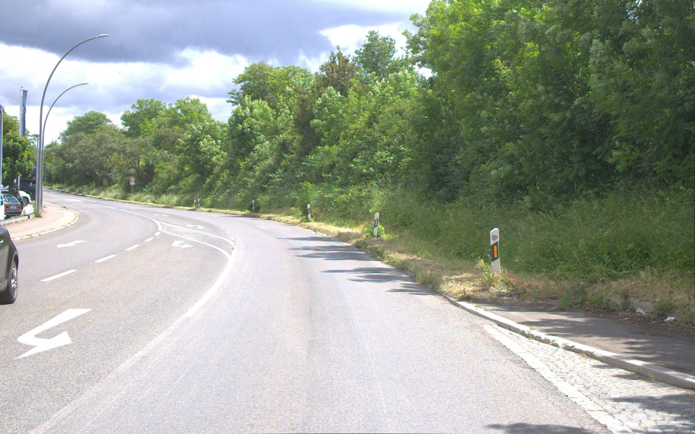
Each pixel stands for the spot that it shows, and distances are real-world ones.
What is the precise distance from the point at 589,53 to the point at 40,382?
62.9 ft

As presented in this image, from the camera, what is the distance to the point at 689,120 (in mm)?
22753

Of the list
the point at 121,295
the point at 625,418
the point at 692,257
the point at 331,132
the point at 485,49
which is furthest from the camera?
the point at 331,132

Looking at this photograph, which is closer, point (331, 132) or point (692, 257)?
point (692, 257)

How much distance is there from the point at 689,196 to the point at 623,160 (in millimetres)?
4148

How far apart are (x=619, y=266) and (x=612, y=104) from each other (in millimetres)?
4673

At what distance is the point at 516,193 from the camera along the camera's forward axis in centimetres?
2975

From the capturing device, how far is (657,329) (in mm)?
14238

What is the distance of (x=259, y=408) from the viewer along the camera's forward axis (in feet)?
29.2

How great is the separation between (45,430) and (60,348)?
424 centimetres

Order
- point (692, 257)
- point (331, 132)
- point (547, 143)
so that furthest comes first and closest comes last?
point (331, 132) > point (547, 143) > point (692, 257)

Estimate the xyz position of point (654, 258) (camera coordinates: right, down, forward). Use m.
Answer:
(4.63, 0.69, 18.61)

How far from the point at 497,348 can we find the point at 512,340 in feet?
2.65

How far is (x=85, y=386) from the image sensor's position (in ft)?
32.3

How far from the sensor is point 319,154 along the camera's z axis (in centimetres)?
7926

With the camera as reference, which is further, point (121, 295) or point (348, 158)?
point (348, 158)

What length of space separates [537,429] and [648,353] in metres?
4.19

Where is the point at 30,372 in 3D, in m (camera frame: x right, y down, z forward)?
(-2.66, 1.35, 10.49)

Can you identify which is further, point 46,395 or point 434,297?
point 434,297

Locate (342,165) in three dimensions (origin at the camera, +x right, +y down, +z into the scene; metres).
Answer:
(-0.13, -2.59, 68.81)

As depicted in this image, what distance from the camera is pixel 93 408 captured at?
347 inches

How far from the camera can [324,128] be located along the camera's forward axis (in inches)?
3101

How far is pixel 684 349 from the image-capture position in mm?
12287
